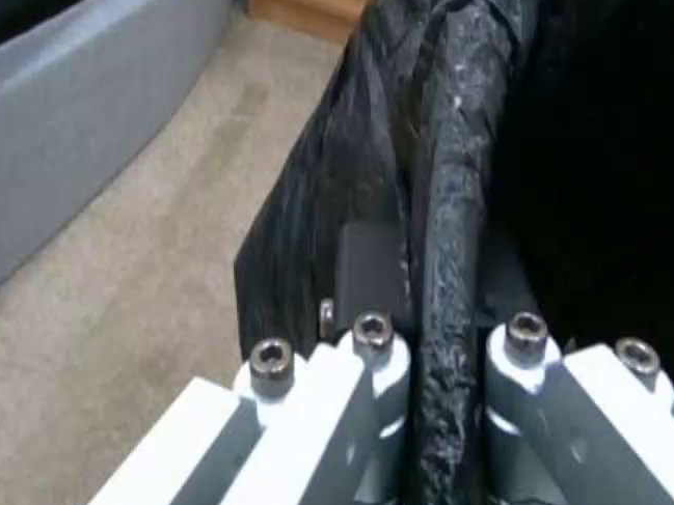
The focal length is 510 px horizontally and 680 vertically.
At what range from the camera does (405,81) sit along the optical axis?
115mm

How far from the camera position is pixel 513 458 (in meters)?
0.090

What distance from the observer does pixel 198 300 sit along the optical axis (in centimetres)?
63.7

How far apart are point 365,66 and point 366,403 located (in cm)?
7.2

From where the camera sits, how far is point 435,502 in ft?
0.279

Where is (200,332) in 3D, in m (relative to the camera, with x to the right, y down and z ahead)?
(-0.158, 0.069, 0.612)

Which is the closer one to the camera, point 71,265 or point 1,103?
point 1,103

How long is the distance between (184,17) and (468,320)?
0.806 m

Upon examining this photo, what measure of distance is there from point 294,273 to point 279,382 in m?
0.066

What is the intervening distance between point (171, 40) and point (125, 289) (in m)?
0.309

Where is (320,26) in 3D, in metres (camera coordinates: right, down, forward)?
(-0.034, -0.361, 1.065)

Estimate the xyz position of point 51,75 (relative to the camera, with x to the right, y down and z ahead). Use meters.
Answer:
(-0.316, -0.149, 0.574)

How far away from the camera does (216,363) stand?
591mm

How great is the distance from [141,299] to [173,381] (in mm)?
100

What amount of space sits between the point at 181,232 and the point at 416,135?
62.9 centimetres

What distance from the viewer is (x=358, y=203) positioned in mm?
126

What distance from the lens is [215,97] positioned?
2.899ft

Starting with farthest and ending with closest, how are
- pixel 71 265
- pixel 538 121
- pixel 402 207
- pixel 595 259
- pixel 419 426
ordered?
pixel 71 265 > pixel 595 259 > pixel 538 121 > pixel 402 207 > pixel 419 426

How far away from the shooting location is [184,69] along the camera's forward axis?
0.831 metres

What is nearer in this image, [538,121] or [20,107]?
[538,121]

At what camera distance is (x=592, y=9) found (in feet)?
0.500

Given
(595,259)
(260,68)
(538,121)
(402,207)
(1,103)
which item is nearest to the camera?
(402,207)
